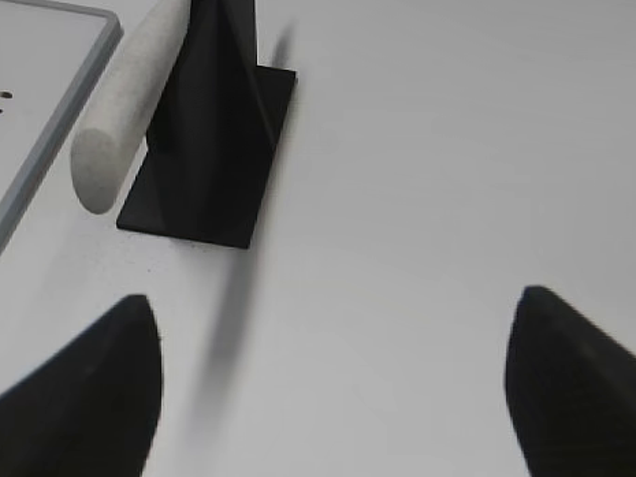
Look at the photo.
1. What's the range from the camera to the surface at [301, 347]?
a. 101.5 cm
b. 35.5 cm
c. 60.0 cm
b.
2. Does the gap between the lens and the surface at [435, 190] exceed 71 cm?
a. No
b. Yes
a.
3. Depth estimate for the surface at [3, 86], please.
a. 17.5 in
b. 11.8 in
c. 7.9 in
a.
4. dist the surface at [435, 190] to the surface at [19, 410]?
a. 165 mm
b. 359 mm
b.
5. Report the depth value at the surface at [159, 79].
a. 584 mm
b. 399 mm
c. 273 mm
c.
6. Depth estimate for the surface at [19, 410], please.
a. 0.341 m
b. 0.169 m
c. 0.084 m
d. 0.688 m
c.
